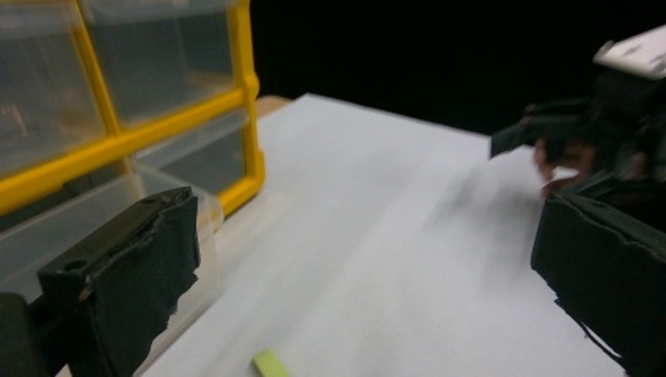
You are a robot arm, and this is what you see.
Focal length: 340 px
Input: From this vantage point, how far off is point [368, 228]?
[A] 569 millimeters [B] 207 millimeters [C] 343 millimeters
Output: C
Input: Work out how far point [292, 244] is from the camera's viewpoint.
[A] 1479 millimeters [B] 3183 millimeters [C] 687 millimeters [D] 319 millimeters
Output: D
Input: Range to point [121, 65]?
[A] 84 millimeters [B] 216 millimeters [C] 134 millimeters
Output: B
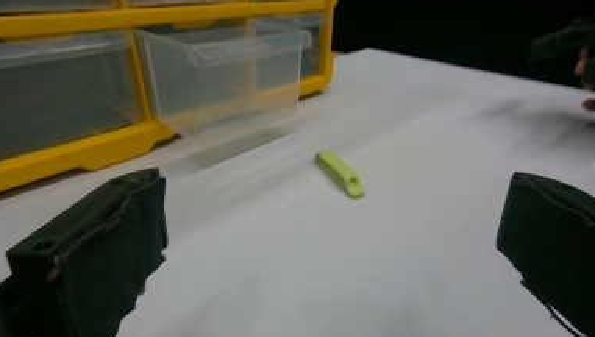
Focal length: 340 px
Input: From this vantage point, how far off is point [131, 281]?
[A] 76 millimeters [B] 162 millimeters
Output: A
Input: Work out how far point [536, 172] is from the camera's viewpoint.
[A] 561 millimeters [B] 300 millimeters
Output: B
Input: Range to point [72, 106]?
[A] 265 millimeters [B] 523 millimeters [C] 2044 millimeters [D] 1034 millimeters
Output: A
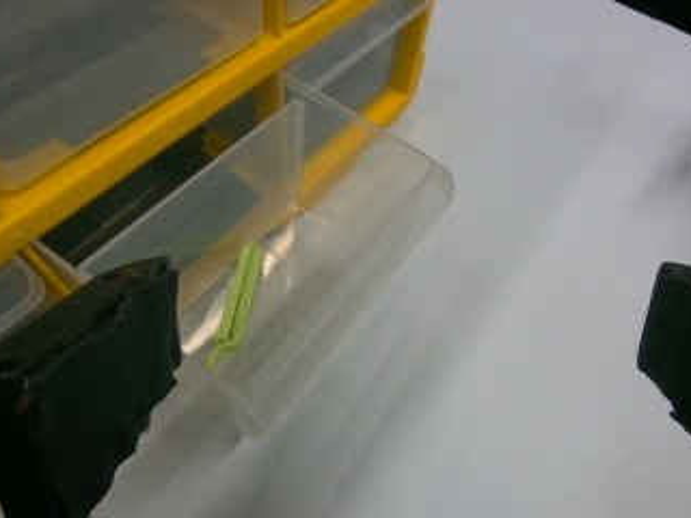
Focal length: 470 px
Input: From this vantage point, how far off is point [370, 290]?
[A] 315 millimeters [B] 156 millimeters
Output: B
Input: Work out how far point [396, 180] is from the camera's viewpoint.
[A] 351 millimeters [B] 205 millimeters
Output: B
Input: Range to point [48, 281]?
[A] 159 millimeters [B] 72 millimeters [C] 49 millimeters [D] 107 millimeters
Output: A
